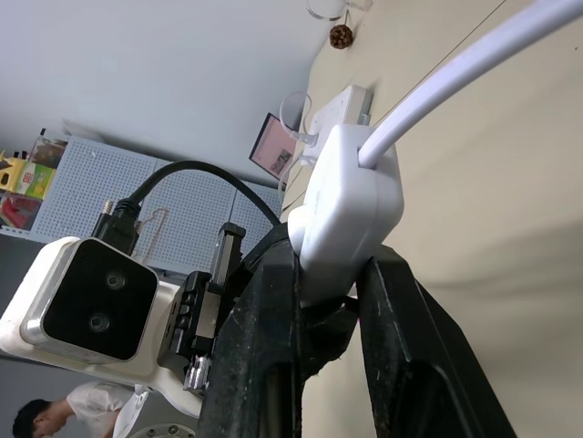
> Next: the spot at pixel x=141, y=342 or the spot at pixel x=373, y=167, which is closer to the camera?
the spot at pixel x=373, y=167
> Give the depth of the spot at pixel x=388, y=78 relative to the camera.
roughly 387 mm
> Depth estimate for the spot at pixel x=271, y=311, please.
roughly 64 mm
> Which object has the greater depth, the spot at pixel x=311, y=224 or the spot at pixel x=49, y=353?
the spot at pixel x=49, y=353
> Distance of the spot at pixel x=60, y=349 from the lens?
roughly 123 mm
